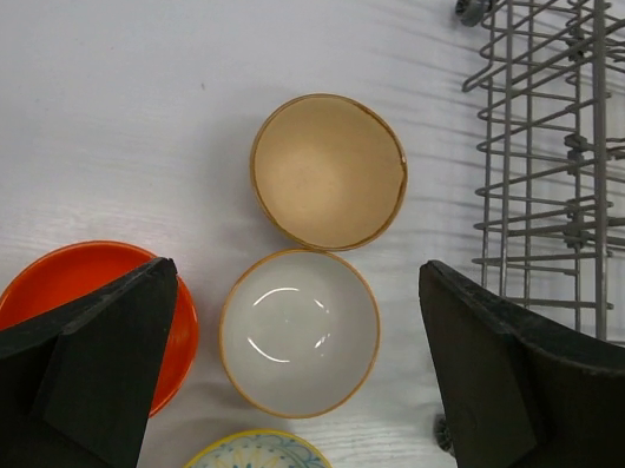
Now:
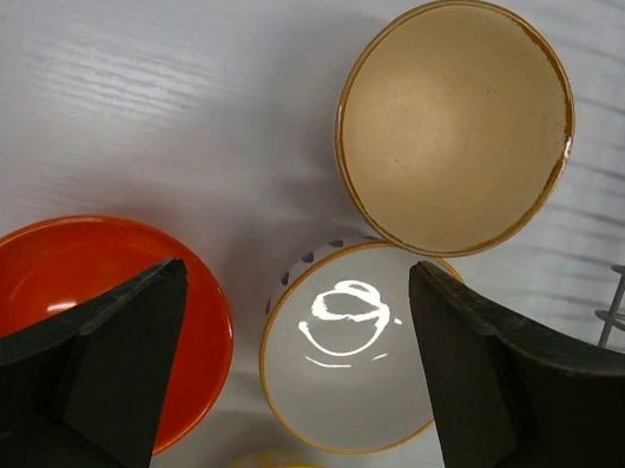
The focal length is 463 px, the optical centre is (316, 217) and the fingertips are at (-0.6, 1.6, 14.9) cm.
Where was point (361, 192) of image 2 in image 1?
[277, 217]
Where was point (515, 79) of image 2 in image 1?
[365, 138]
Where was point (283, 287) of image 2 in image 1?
[231, 286]
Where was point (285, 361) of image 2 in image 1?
[241, 350]
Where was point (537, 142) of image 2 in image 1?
[386, 173]
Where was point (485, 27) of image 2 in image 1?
[334, 110]
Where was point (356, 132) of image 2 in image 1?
[266, 182]
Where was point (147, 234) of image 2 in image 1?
[131, 251]
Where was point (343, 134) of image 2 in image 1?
[257, 182]
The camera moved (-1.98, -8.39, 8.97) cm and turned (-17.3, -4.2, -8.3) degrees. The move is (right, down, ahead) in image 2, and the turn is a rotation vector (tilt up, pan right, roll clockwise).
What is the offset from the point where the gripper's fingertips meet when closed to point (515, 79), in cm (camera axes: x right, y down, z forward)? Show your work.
Match in image 1: (365, 138)
Lens distortion: small
Corrected for the turn = (365, 138) rotated by (17.3, 4.2, 8.3) degrees = (430, -8)
Shift in y = -8 - 79 = -87 px
Pixels from centre = -8 - 217 = -225 px
Depth = (focal length × move down - pixels from centre × move ahead) / shift = (463 × (-8.39) - (-225) × 8.97) / (-87) = (-3884.57 - (-2018.25)) / (-87) = -1866.32 / (-87) = 21.5 cm
Right of the camera = (x - centre x) × depth / focal length = (515 - 316) × 21.5 / 463 = 9.2 cm
Down from the camera = (y - centre y) × depth / focal length = (79 - 217) × 21.5 / 463 = -6.4 cm
From the fingertips = (right, down, depth) - fingertips = (9.2, -6.4, 21.5) - (-0.6, 1.6, 14.9) = (9.8, -8.0, 6.6) cm
Is that point where the fingertips would close? no
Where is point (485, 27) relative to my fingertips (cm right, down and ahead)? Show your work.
Match in image 1: (334, 110)
Lens distortion: small
Corrected for the turn = (334, 110) rotated by (17.3, 4.2, 8.3) degrees = (401, -48)
Shift in x = 401 - 485 = -84 px
Pixels from centre = 401 - 316 = 85 px
Depth = (focal length × move right - pixels from centre × move ahead) / shift = (463 × (-1.98) - 85 × 8.97) / (-84) = (-916.74 - 762.45) / (-84) = -1679.19 / (-84) = 20.0 cm
Right of the camera = (x - centre x) × depth / focal length = (485 - 316) × 20.0 / 463 = 7.3 cm
Down from the camera = (y - centre y) × depth / focal length = (27 - 217) × 20.0 / 463 = -8.2 cm
From the fingertips = (right, down, depth) - fingertips = (7.3, -8.2, 20.0) - (-0.6, 1.6, 14.9) = (7.9, -9.8, 5.1) cm
Is that point where the fingertips would close? no
